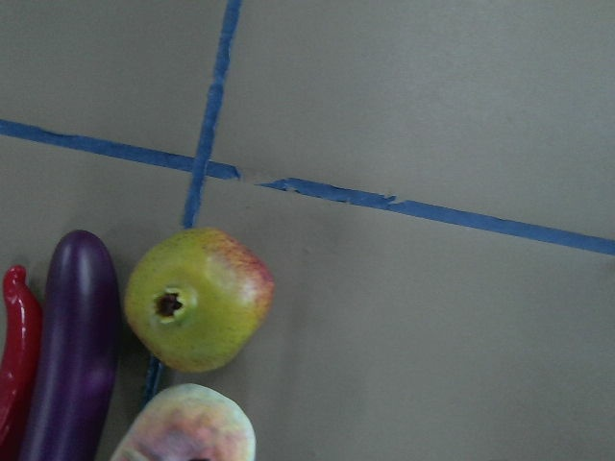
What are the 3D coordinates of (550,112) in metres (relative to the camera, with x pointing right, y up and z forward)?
(0.167, 0.081, 0.307)

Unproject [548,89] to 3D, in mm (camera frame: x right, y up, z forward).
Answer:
(167, 97, 309)

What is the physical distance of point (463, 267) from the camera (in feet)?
0.96

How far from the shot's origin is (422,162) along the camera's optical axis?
301 millimetres

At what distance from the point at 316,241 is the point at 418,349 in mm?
96

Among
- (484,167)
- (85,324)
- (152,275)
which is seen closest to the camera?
(152,275)

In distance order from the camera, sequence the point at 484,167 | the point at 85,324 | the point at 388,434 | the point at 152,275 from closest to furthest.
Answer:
the point at 152,275 → the point at 85,324 → the point at 388,434 → the point at 484,167

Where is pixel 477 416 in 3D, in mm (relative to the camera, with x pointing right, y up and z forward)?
(108, -120, 284)

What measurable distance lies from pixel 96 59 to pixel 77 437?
23.9 centimetres

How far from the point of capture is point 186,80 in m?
0.30

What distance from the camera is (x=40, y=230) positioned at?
0.949 feet

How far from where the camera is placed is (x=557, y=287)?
294 mm

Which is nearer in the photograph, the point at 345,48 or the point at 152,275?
the point at 152,275

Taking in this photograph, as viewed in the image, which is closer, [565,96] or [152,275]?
[152,275]

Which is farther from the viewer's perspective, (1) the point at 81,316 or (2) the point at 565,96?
(2) the point at 565,96

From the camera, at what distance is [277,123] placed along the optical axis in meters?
0.30

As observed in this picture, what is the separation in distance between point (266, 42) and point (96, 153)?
137mm

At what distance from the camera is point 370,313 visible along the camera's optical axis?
11.39 inches

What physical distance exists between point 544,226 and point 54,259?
0.31 meters

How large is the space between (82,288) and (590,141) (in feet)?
1.12

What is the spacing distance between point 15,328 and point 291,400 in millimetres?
172

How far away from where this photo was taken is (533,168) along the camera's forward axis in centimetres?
30.2

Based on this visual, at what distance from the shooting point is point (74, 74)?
301mm
